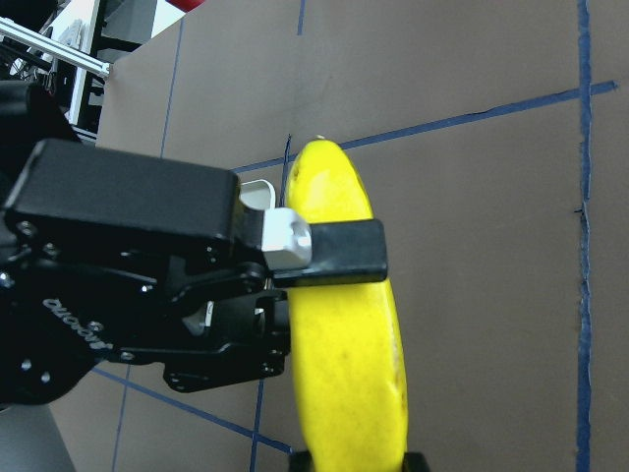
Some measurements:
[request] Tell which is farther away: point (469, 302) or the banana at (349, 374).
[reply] point (469, 302)
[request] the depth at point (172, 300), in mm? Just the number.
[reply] 165
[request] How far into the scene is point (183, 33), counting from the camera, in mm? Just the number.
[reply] 1009
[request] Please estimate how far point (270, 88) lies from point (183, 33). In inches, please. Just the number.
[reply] 15.8
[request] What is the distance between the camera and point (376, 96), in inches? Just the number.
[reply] 23.0
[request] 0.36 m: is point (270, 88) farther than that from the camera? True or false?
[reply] True
